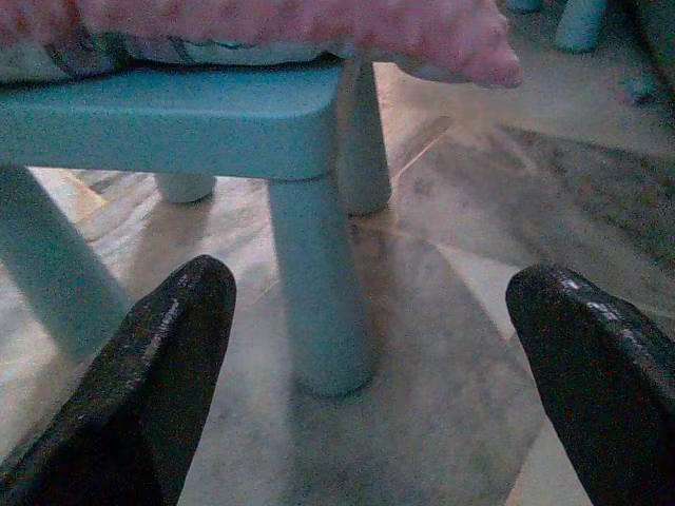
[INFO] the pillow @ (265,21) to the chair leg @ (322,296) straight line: 20.4 centimetres.
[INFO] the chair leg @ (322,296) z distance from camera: 34.7 centimetres.
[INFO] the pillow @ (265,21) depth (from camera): 21.4 centimetres.
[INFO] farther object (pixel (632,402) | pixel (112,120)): Pixel (112,120).
